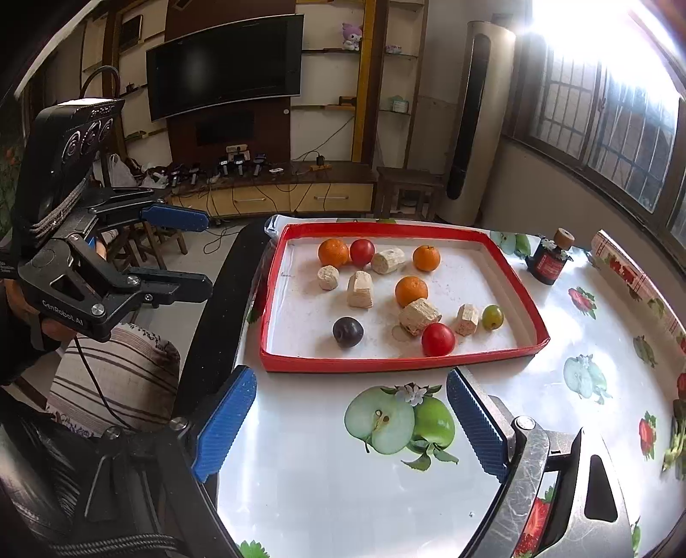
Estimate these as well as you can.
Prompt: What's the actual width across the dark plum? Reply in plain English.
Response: Around 1.0 inches, I'd say.

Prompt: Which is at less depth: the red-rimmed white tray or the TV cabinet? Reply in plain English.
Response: Closer: the red-rimmed white tray

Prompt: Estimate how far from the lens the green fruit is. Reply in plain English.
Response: 10.1 inches from the camera.

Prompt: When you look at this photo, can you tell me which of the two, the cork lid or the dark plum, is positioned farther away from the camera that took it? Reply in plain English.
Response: It's the cork lid.

